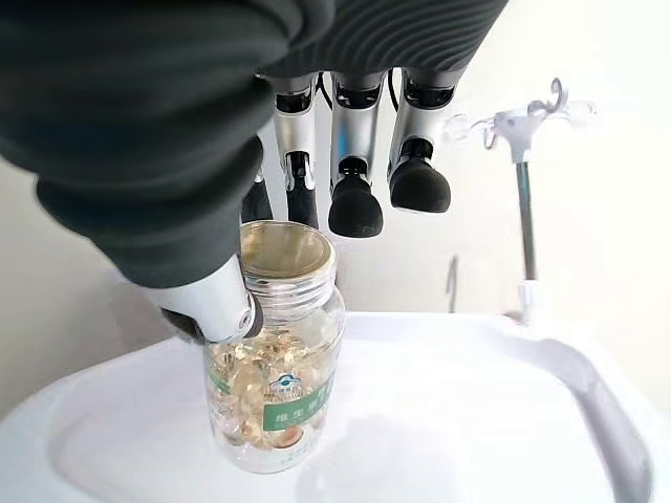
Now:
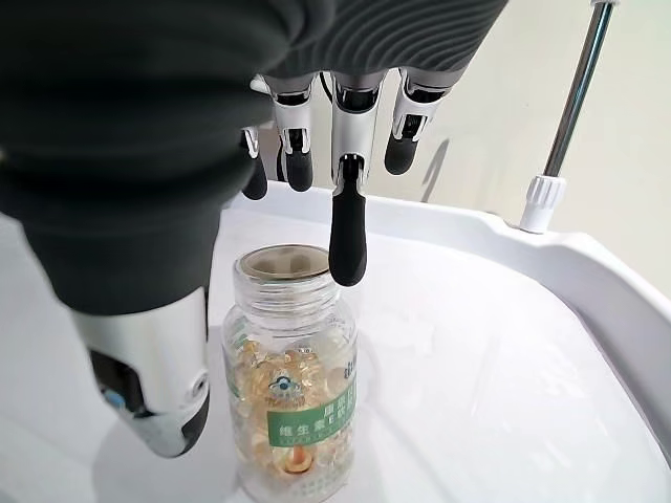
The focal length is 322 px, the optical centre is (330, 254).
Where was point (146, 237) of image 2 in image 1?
on the gripper
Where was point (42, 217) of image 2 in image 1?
on the gripper
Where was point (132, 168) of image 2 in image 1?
on the gripper
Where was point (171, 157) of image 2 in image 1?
on the gripper
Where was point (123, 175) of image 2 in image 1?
on the gripper
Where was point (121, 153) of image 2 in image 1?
on the gripper
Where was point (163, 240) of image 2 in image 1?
on the gripper
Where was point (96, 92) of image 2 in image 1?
on the gripper
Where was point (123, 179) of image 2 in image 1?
on the gripper
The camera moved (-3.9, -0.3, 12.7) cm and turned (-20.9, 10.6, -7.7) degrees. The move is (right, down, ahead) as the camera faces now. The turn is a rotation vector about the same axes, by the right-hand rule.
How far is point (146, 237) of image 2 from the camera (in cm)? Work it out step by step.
Same point in image 1: it moves with the camera, so can't triangulate
Depth ~ 4.2 cm
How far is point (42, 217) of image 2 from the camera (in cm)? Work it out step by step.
Same point in image 1: it moves with the camera, so can't triangulate
Depth ~ 3.8 cm
